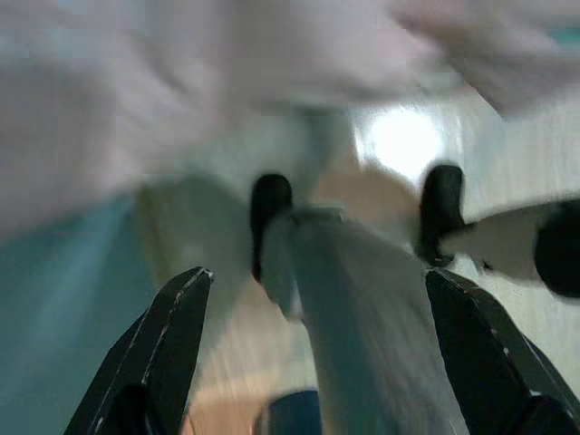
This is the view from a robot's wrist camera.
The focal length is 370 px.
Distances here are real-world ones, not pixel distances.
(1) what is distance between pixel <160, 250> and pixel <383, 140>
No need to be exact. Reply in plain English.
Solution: Approximately 0.42 m.
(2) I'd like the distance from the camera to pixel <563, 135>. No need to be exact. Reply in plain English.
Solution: Around 0.65 m.
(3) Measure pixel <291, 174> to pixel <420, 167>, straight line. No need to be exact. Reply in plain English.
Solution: Somewhere around 0.23 m.
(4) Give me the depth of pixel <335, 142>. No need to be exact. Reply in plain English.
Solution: I'd say 0.62 m.
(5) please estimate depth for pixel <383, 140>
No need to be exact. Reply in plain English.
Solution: It's roughly 0.63 m from the lens.
